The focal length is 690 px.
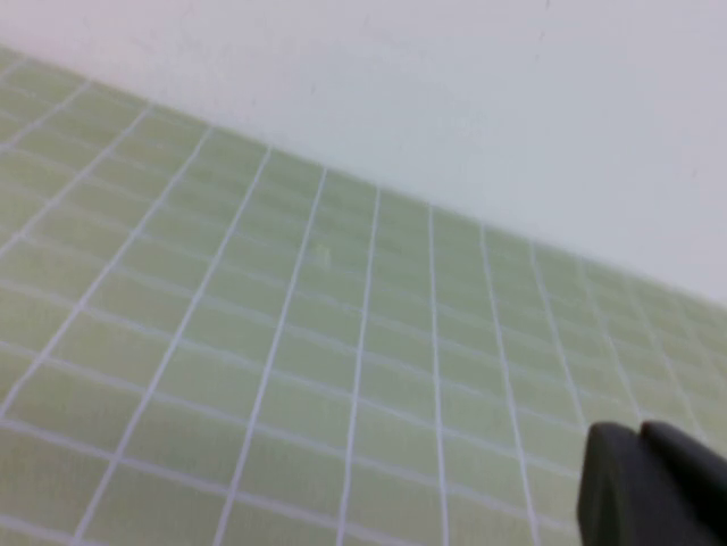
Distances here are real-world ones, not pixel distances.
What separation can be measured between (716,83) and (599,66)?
9.6cm

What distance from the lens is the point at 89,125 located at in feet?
1.606

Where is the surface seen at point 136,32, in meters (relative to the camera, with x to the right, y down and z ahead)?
(-0.174, -0.198, 0.540)

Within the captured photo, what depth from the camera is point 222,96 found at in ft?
1.851

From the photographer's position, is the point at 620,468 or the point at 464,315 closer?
the point at 620,468

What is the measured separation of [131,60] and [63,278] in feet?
0.865

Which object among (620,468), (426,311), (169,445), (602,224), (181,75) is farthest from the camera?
(602,224)

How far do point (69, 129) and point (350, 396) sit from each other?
10.95 inches

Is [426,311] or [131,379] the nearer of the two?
[131,379]

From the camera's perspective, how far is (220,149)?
53.8 centimetres

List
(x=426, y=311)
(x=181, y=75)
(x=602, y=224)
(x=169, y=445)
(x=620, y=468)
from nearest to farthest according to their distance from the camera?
(x=620, y=468) → (x=169, y=445) → (x=426, y=311) → (x=181, y=75) → (x=602, y=224)

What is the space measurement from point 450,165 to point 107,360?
1.184ft

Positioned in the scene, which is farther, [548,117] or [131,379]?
[548,117]

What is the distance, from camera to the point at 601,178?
0.596m

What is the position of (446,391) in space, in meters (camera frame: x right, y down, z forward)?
(0.050, 0.061, 0.401)

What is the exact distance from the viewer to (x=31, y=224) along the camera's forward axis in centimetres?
38.0

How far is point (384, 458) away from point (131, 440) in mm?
119

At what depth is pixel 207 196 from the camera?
47.4 cm

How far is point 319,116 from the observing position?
22.51 inches

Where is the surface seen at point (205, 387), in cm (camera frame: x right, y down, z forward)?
(-7.5, 4.8, 33.2)

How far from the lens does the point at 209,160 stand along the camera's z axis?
1.692ft

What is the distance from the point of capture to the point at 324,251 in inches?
18.69

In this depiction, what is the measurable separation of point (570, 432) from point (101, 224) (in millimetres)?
303
